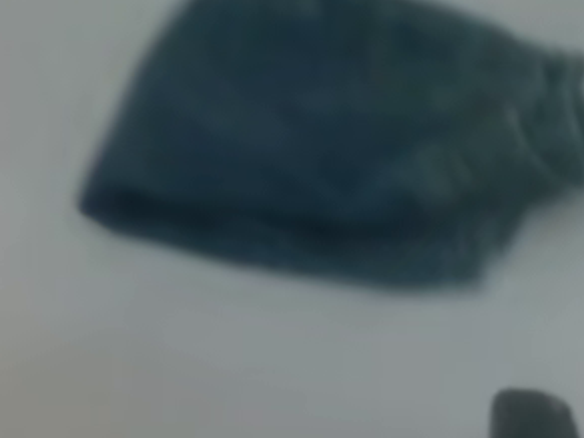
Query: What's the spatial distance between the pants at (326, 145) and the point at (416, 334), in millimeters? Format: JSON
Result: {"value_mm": 128}
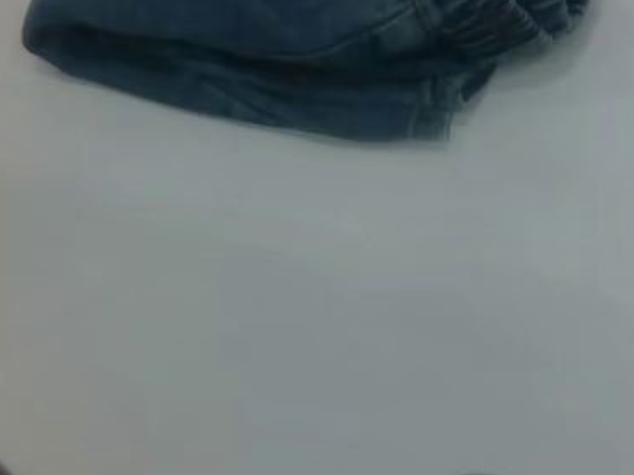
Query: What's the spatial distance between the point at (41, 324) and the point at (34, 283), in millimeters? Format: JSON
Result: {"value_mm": 24}
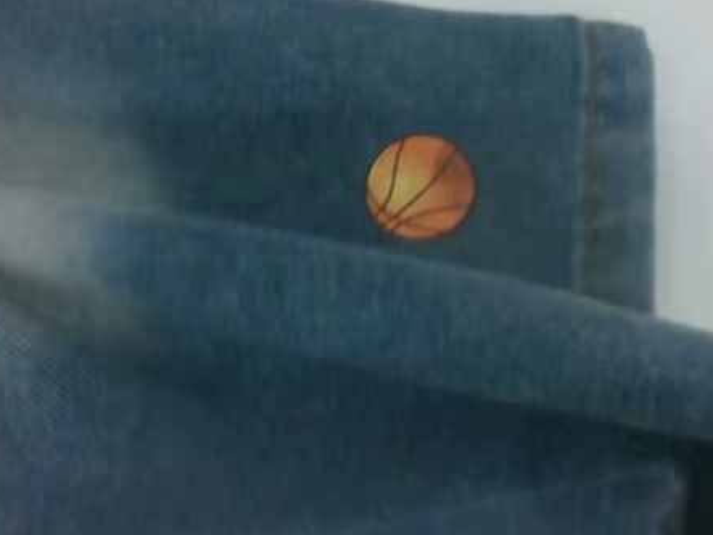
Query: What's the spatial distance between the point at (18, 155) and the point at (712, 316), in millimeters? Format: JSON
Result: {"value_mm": 194}
